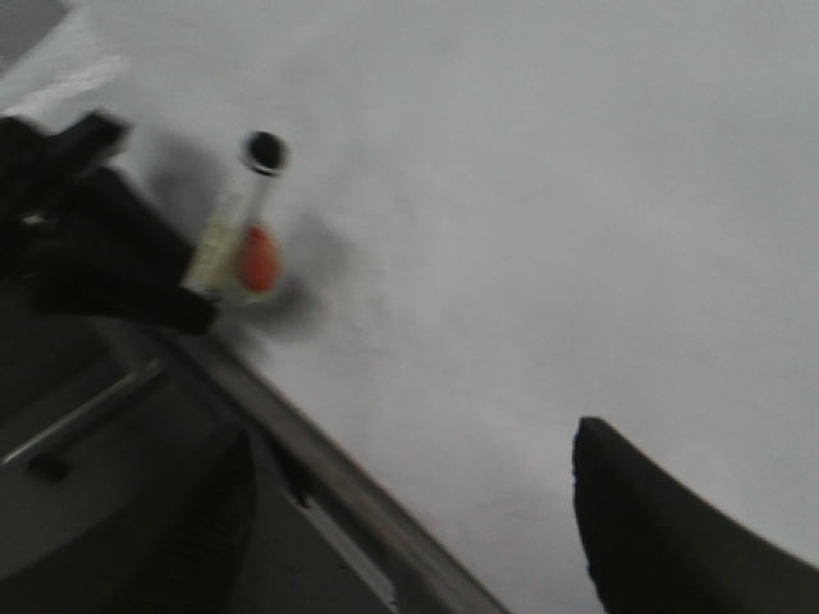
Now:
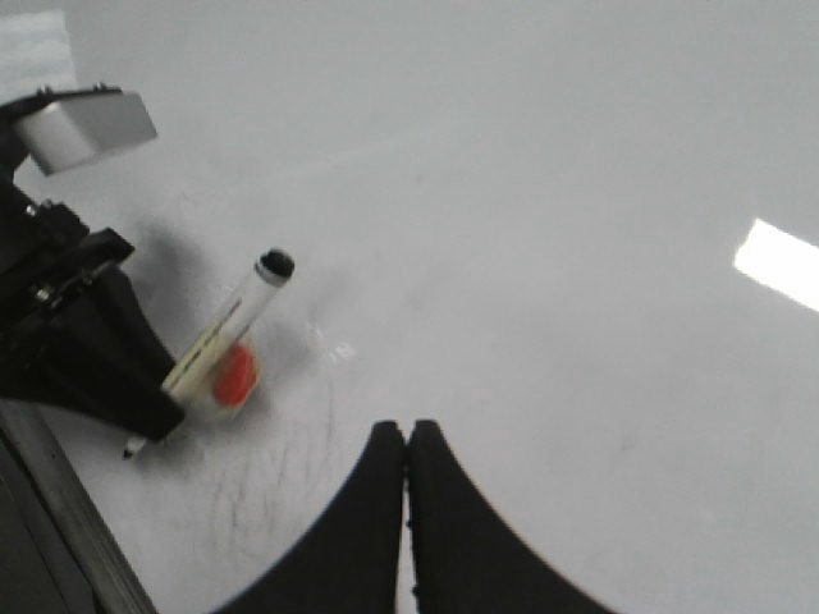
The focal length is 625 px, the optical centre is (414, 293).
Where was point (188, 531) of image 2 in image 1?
[298, 338]
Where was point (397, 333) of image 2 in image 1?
[444, 80]
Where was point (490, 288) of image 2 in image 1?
out of view
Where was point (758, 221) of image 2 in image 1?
out of view
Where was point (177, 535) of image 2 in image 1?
[289, 344]
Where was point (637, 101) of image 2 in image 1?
out of view
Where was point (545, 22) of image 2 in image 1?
out of view
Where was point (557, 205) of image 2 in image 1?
out of view
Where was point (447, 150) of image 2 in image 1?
out of view
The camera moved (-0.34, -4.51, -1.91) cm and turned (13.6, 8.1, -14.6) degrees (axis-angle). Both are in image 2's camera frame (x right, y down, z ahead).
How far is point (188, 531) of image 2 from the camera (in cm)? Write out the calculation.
Match in image 1: (298, 338)
Lens distortion: small
Without the rotation = (298, 338) rotated by (-13.6, -8.1, 14.6) degrees = (169, 450)
Disparity in y = 450 - 531 = -81 px
Pixels from centre = 450 - 293 = 157 px
Depth = (focal length · move down - pixels from centre · move ahead) / disparity = (625 · (-4.51) - 157 · (-1.91)) / (-81) = (-2818.75 - (-299.87)) / (-81) = -2518.88 / (-81) = 31.1 cm
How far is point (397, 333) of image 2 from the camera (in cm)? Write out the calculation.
Match in image 1: (444, 80)
Lens distortion: small
Without the rotation = (444, 80) rotated by (-13.6, -8.1, 14.6) degrees = (389, 237)
Disparity in y = 237 - 333 = -96 px
Pixels from centre = 237 - 293 = -56 px
Depth = (focal length · move down - pixels from centre · move ahead) / disparity = (625 · (-4.51) - (-56) · (-1.91)) / (-96) = (-2818.75 - 106.96) / (-96) = -2925.71 / (-96) = 30.5 cm
